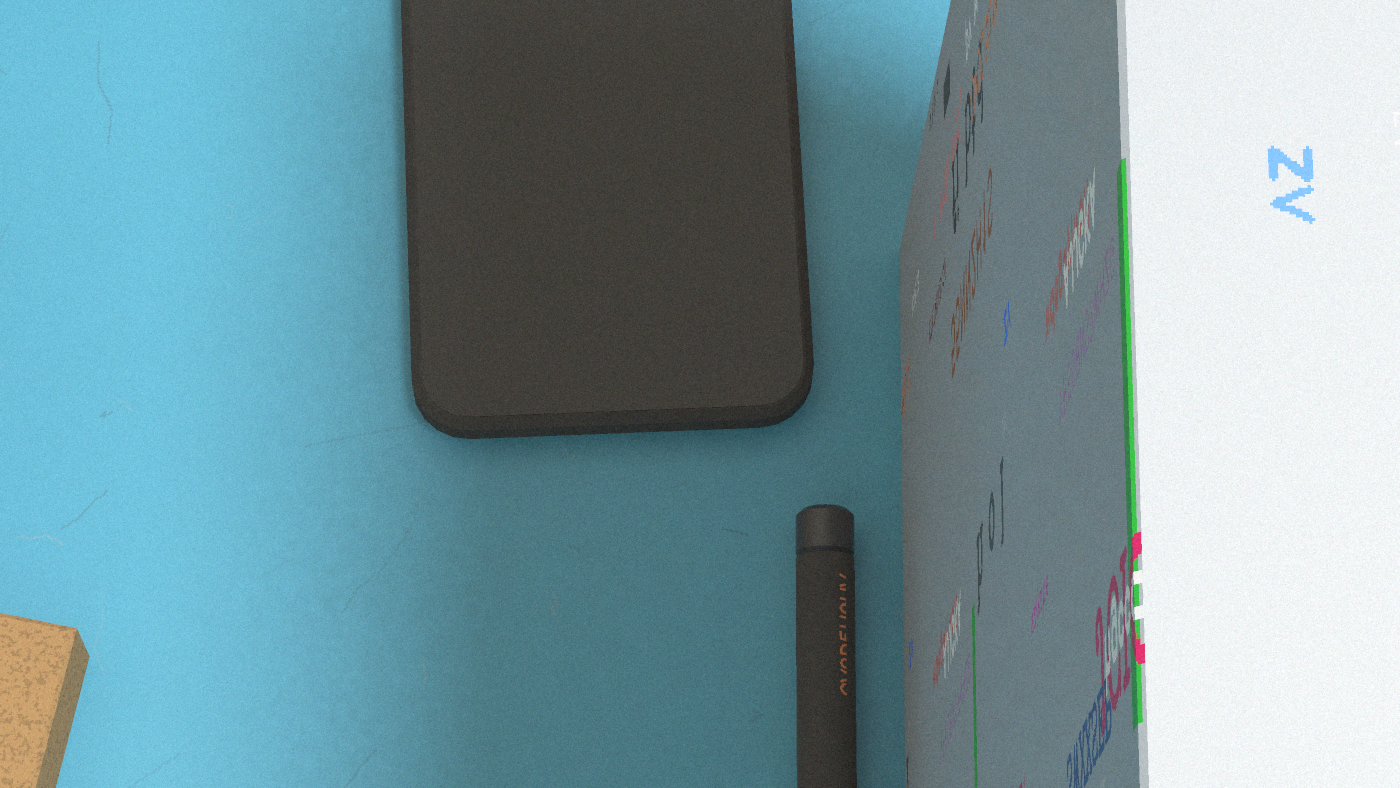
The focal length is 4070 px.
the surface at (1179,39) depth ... 42.3 cm
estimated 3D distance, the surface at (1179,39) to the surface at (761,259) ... 30.9 cm
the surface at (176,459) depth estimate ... 72.3 cm
